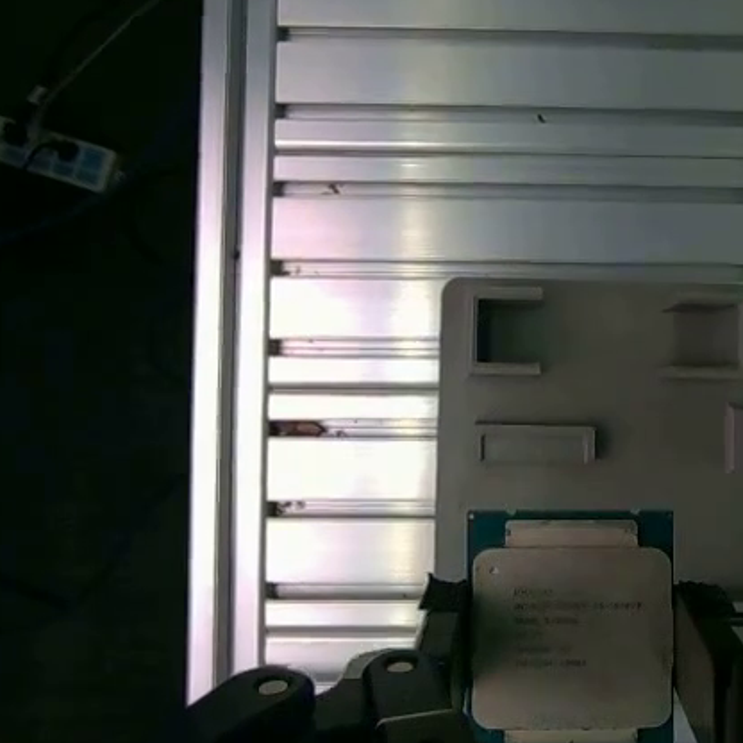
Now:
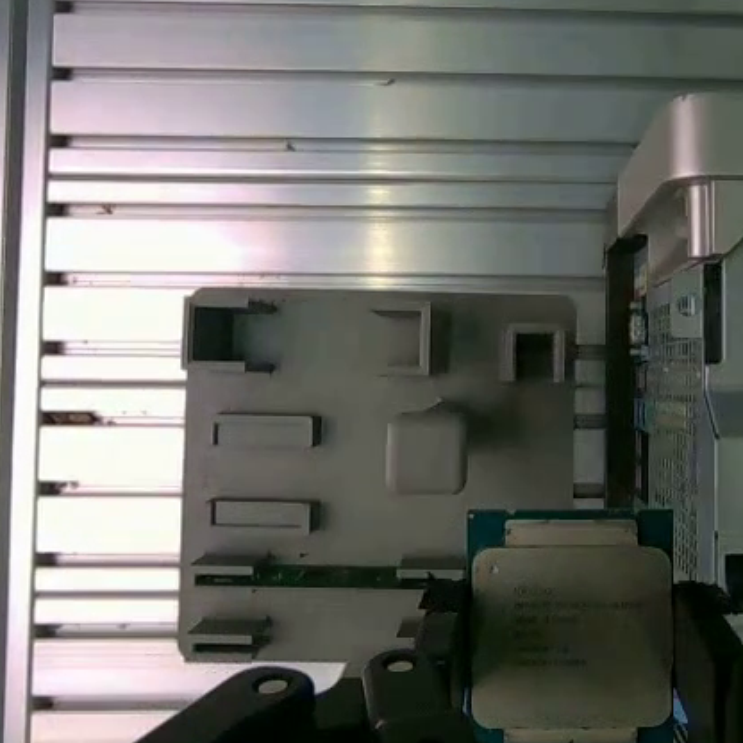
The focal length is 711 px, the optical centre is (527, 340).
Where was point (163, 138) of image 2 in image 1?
[401, 108]
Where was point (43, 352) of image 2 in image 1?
[269, 352]
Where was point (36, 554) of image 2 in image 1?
[265, 584]
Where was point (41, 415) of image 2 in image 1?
[268, 424]
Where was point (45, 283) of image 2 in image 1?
[270, 273]
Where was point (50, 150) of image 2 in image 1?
[275, 122]
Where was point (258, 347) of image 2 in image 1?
[519, 347]
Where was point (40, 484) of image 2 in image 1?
[267, 504]
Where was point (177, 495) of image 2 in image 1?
[426, 517]
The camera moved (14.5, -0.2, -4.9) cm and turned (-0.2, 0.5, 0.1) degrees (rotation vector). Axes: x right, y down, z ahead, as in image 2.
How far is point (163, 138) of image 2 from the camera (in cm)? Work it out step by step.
Match in image 1: (401, 108)
Lens distortion: small
Without the rotation = (401, 108) rotated by (0.2, -0.5, -0.1) degrees = (394, 105)
Shift in x = 394 − 163 = 231 px
Pixels from centre = 394 − 527 = -133 px
Depth = (focal length × move right − pixels from centre × move ahead) ÷ shift = (711 × 14.5 − (-133) × (-4.9)) ÷ 231 = (10309.5 − 651.7) ÷ 231 = 9657.8 ÷ 231 = 41.8 cm
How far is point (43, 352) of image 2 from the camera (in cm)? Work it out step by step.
Match in image 1: (269, 352)
Lens distortion: small
Without the rotation = (269, 352) rotated by (0.2, -0.5, -0.1) degrees = (262, 350)
Shift in x = 262 − 43 = 219 px
Pixels from centre = 262 − 527 = -265 px
Depth = (focal length × move right − pixels from centre × move ahead) ÷ shift = (711 × 14.5 − (-265) × (-4.9)) ÷ 219 = (10309.5 − 1298.5) ÷ 219 = 9011 ÷ 219 = 41.1 cm
